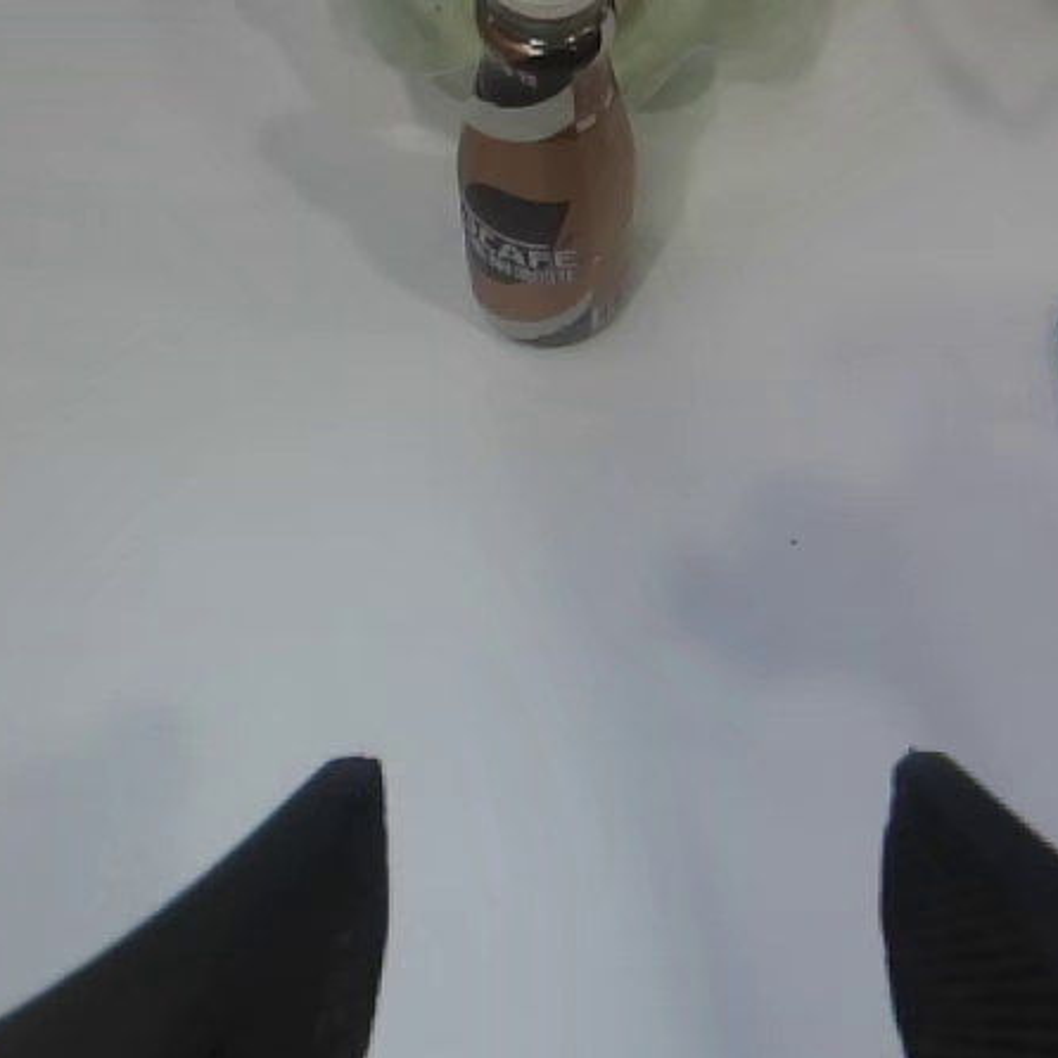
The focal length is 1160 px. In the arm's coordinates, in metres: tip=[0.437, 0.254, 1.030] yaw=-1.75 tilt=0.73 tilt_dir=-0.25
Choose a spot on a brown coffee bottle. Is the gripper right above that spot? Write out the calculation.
Brown coffee bottle: pixel (549, 148)
Going straight down, the gripper lands at: (569, 924)
Error right in the image ≈ -0.014 m
Error up in the image ≈ 0.206 m
Image right, in the arm's axes = (cos(yaw), sin(yaw)) = (cos(-1.75), sin(-1.75)) = (-0.178, -0.984)
Image up, in the arm's axes = (-sin(yaw), cos(yaw)) = (0.984, -0.178)
Move = error right · image right + error up · image up = -0.014 · (-0.178, -0.984) + 0.206 · (0.984, -0.178) = (0.205, -0.023) m
Target = tip + move = (0.437, 0.254) + (0.205, -0.023) = (0.642, 0.231) m
Distance to move = √(0.205² + (-0.023)²) = 0.206 m
Lined up (within 0.02 m)? 0.206 ≥ 0.02, so no
